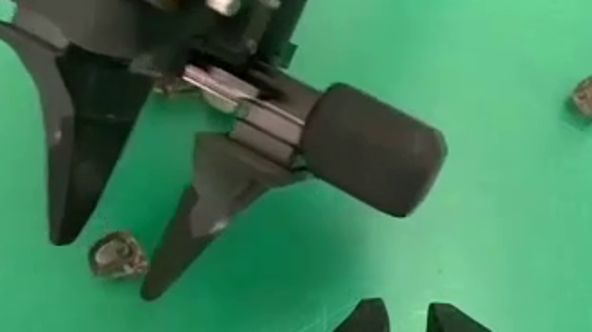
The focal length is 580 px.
* **estimated 3D distance, the spot at pixel (478, 198) to the spot at pixel (305, 33):** 12.7 cm
* **d(the spot at pixel (173, 183), the spot at pixel (341, 142)):** 11.8 cm
* **the spot at pixel (305, 33) farther than the spot at pixel (173, 183) by:** 4.9 cm
* **distance between the spot at pixel (375, 180) and the spot at pixel (223, 322):** 10.4 cm
* **greater camera distance (the spot at pixel (341, 142), the spot at pixel (478, 198)):** the spot at pixel (478, 198)
* **depth to the spot at pixel (223, 322):** 24.1 cm
* **nearest pick (the spot at pixel (375, 180), the spot at pixel (327, 331)):** the spot at pixel (375, 180)
